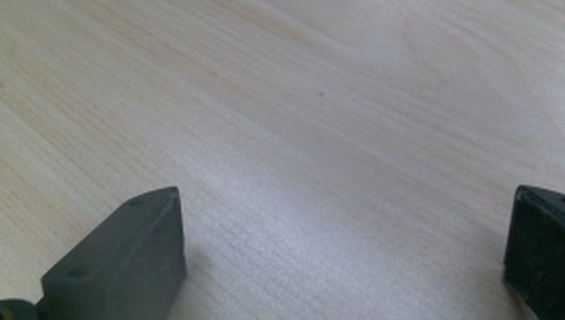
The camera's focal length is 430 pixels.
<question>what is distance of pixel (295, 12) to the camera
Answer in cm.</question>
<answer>Around 15.2cm.</answer>
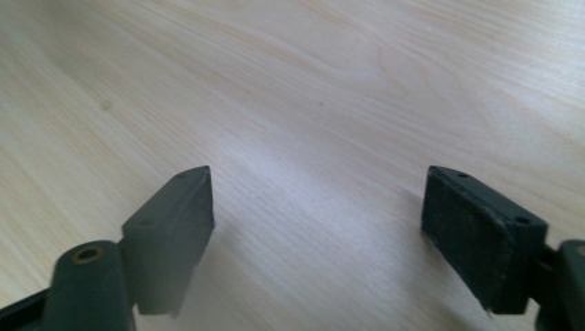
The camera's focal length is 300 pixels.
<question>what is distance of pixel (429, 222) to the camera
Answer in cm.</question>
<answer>Around 9.9cm.</answer>
